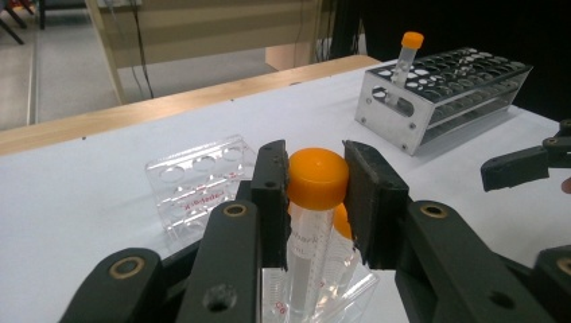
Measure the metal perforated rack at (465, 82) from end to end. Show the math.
True span: about 25.5 cm
Edges: (357, 119), (523, 81)
Apparent span = sqrt((523 - 357)^2 + (119 - 81)^2) = 170 px
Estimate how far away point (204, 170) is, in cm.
21.4
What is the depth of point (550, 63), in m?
0.844
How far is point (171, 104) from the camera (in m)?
0.466
